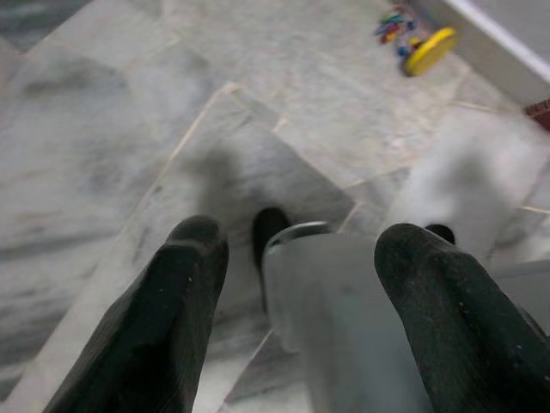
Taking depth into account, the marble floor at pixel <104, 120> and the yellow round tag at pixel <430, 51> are 22.1 in apart.
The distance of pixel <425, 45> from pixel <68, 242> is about 26.8 in.
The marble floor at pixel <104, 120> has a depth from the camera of 24.2 in.
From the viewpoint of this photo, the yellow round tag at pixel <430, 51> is 21.9 in away.
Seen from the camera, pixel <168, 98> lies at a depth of 24.4 in.
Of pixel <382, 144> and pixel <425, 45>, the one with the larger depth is pixel <382, 144>.
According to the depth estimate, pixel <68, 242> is 24.0 in from the camera.
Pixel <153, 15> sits 24.4 in from the camera.
